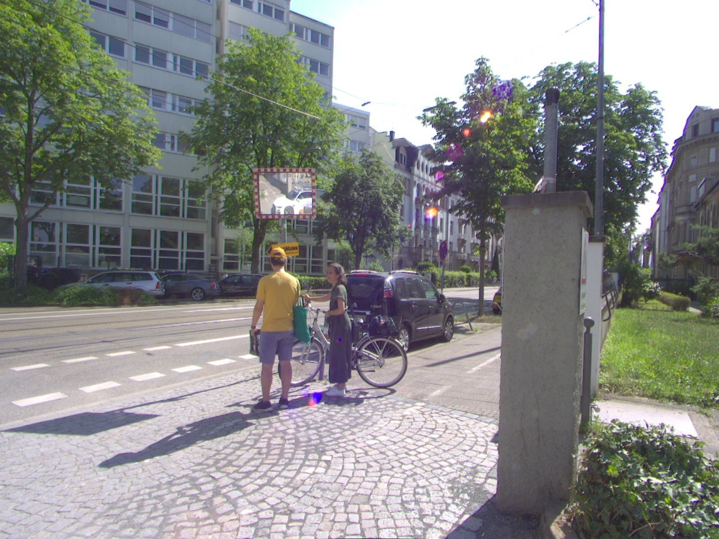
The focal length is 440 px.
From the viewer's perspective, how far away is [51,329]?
35.7 ft

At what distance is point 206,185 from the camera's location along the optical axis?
33.7 m

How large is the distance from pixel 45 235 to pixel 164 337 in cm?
2918

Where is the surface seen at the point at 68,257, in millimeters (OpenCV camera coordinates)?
(-18870, -725, 29183)

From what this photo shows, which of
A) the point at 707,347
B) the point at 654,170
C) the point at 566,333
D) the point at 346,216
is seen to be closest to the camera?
the point at 566,333

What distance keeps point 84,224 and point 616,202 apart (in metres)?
33.4

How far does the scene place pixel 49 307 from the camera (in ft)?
55.0

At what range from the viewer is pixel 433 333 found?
10224mm

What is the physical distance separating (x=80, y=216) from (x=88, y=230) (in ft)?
16.9

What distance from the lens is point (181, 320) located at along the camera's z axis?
13695 millimetres

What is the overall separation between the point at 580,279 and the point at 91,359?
7.90 m

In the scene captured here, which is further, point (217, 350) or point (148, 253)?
point (148, 253)

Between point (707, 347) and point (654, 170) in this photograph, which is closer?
point (707, 347)

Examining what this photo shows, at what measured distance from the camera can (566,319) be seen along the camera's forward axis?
2608 millimetres

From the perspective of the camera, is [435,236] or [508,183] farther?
[435,236]

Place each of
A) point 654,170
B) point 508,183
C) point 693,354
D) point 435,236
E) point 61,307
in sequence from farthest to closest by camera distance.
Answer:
1. point 435,236
2. point 654,170
3. point 61,307
4. point 508,183
5. point 693,354

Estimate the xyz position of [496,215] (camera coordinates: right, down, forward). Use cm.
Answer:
(522, -196, 1668)

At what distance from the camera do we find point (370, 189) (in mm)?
39602

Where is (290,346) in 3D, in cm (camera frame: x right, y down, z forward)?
(-79, 85, 503)

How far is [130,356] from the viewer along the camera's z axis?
8.01 m

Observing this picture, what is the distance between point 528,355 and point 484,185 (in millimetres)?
7891

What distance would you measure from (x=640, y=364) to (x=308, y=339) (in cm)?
502

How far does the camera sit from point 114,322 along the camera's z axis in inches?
497
